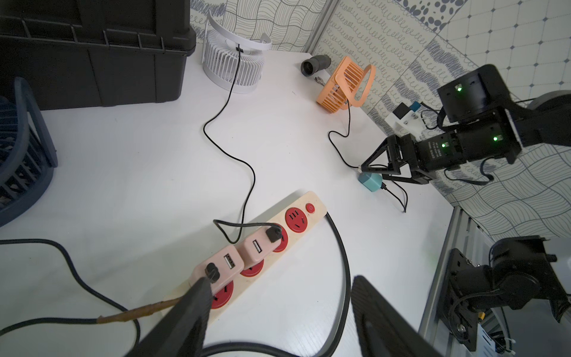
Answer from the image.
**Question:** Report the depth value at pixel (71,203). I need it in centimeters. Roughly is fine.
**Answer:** 21

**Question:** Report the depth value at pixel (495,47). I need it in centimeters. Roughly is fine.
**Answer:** 44

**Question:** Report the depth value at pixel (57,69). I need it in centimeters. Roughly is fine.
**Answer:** 21

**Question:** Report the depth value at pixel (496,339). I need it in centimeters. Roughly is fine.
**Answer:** 36

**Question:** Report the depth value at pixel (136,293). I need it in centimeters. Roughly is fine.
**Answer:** 20

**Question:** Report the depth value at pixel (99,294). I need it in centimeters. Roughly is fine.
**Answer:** 18

